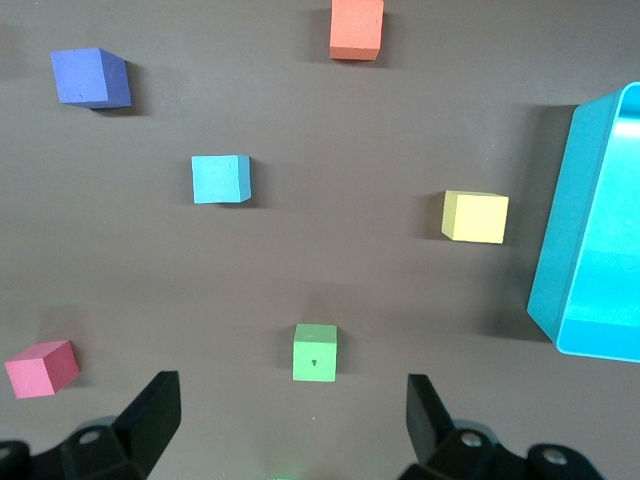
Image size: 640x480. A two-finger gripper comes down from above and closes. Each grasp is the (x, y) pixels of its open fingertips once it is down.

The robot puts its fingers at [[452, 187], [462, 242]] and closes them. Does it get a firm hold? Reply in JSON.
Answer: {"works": true}

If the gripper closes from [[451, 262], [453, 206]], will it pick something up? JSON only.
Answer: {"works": false, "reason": "finger_hits_object"}

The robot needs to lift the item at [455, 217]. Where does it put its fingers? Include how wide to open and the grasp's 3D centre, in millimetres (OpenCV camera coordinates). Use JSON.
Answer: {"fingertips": [[466, 244], [480, 186]], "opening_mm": 79, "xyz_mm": [202, -34, 514]}

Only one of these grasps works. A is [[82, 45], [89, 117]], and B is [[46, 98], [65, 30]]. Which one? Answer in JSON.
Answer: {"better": "A", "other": "slips"}

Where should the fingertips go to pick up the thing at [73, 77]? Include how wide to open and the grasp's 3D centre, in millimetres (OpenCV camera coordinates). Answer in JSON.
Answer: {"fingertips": [[92, 46], [98, 115]], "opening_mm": 84, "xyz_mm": [-298, -210, 503]}

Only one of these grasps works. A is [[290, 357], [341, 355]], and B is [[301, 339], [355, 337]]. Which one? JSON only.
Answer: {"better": "A", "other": "finger_hits_object"}

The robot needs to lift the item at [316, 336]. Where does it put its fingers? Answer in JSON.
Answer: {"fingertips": [[289, 350], [342, 352]]}

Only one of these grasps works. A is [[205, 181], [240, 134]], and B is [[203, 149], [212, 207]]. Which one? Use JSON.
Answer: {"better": "B", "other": "finger_hits_object"}

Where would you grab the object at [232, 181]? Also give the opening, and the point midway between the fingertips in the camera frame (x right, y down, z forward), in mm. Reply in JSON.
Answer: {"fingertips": [[217, 144], [229, 210]], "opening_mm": 89, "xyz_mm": [-134, -85, 521]}

